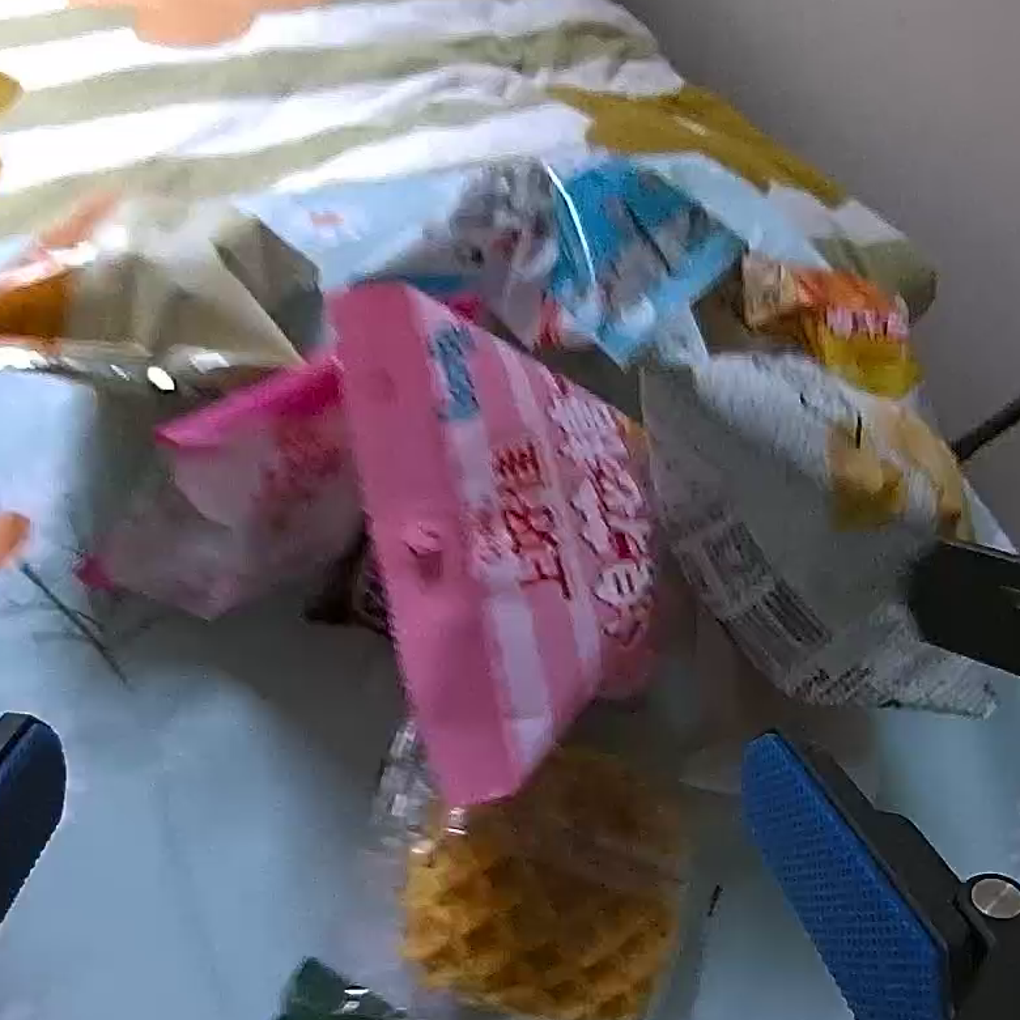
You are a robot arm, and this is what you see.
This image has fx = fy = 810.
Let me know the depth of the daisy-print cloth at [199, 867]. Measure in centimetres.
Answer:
Around 19.5 cm.
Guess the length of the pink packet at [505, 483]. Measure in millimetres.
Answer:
I'd guess 96 mm.
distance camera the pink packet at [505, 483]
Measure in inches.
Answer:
The pink packet at [505, 483] sits about 6.8 in away.
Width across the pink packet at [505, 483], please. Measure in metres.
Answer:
My estimate is 0.062 m.
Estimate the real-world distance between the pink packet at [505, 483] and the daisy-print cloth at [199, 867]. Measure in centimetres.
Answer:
Just about 13.0 cm.
